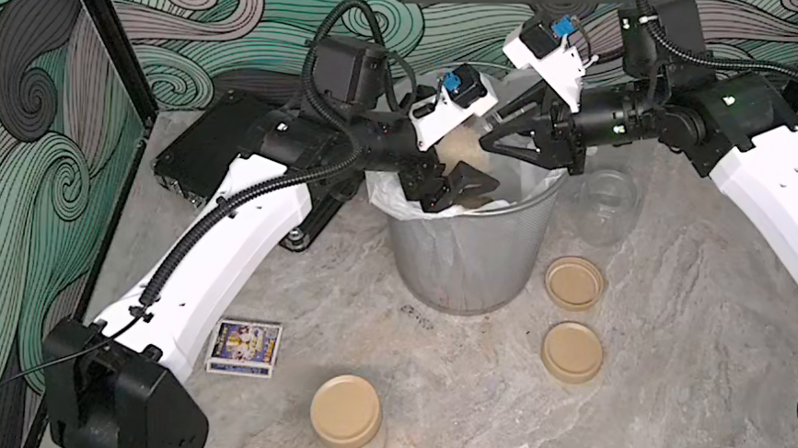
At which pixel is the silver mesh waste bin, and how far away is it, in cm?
(469, 263), 85.9 cm
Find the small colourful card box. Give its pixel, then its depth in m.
(240, 346), 0.919 m
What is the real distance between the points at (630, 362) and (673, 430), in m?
0.099
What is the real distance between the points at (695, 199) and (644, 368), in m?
0.322
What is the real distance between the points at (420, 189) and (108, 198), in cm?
71.3
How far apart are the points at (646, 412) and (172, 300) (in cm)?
66.3
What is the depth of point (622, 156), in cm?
118.3
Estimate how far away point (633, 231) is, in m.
1.070
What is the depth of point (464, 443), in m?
0.858
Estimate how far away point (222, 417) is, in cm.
88.1
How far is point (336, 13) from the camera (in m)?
0.624
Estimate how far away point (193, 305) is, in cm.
47.0
